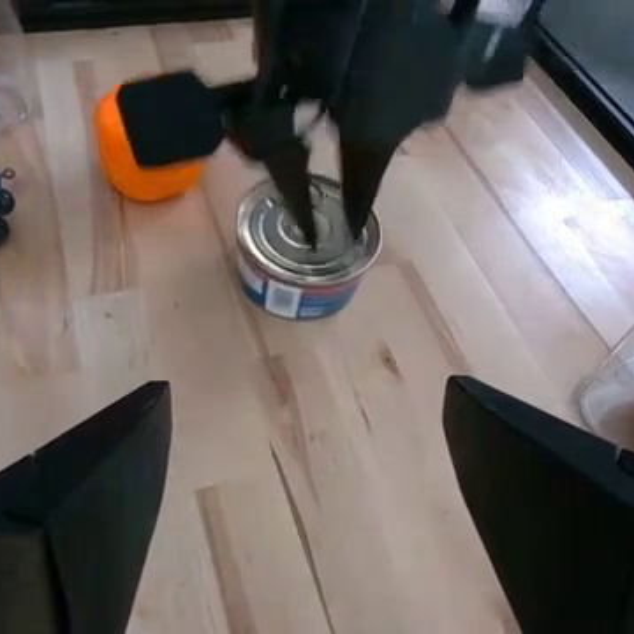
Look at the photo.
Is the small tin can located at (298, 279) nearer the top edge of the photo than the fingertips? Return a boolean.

true

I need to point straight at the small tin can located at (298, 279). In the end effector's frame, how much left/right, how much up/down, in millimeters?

6 mm right and 37 mm down

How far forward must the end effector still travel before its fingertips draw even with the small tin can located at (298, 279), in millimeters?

199 mm

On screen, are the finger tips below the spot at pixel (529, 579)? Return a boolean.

false

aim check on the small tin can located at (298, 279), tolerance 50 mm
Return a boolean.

true

